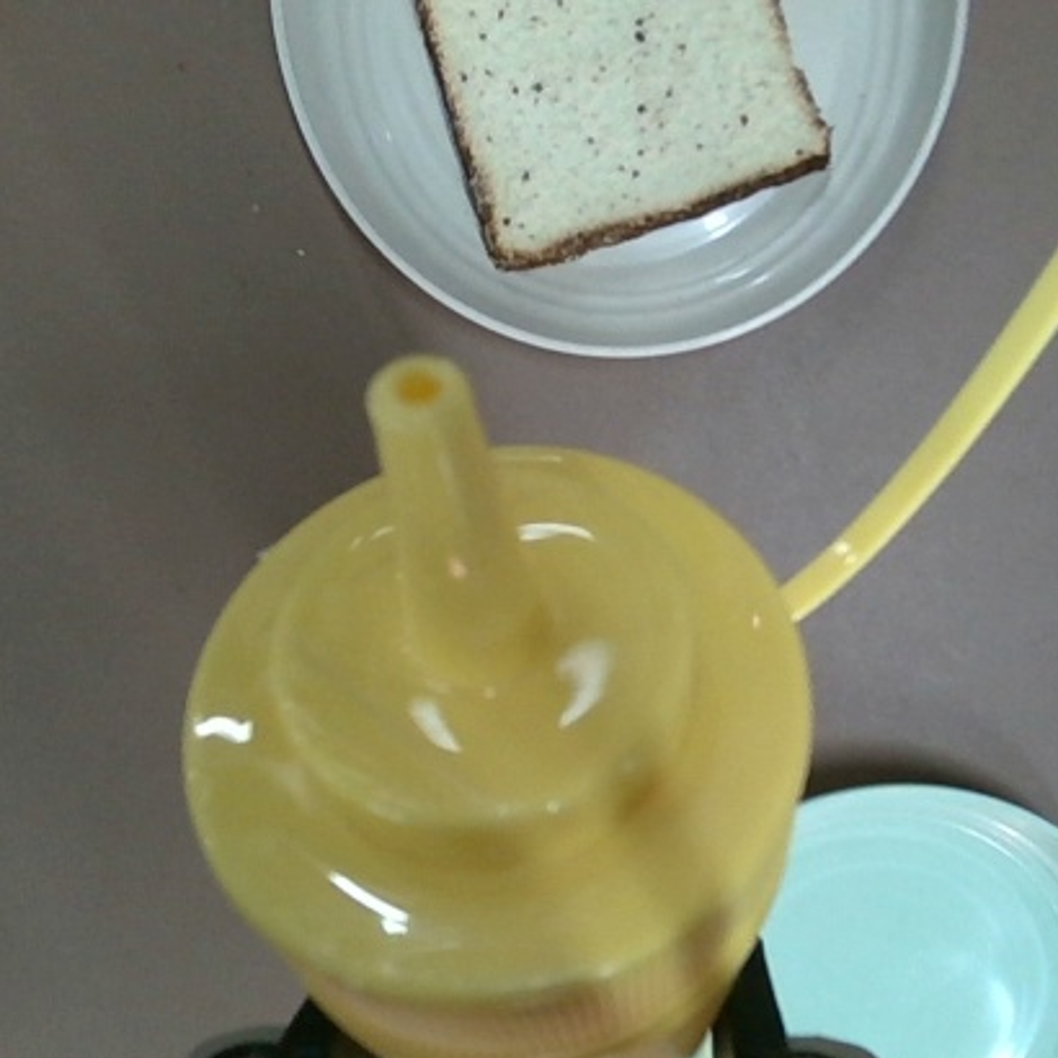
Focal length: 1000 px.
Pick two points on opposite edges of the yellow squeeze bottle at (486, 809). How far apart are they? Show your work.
True span: about 6.9 cm
Edges: (361, 1040), (664, 482)
Span in pixels = sqrt((664 - 361)^2 + (1040 - 482)^2) = 635 px
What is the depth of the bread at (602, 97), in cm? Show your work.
True span: about 10.4 cm
Edges: (456, 140), (788, 44)
Span in pixels = sqrt((788 - 456)^2 + (140 - 44)^2) = 346 px
Distance from the camera = focal length * true span / span in pixels = 1000 * 10.4 / 346 = 30.1 cm
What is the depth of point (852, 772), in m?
0.36
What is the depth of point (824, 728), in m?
0.36
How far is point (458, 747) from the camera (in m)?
0.10
